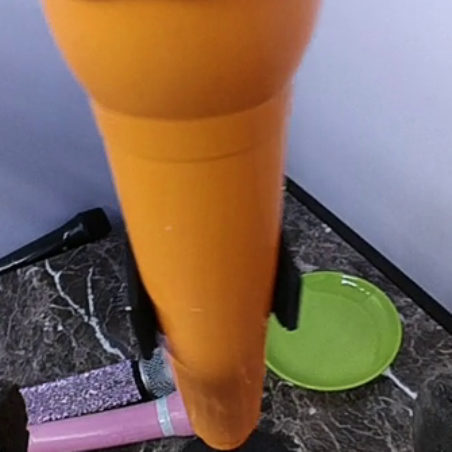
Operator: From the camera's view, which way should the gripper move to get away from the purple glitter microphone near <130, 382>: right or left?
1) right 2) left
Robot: 1)
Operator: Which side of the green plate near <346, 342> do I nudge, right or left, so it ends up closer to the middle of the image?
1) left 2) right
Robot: 2)
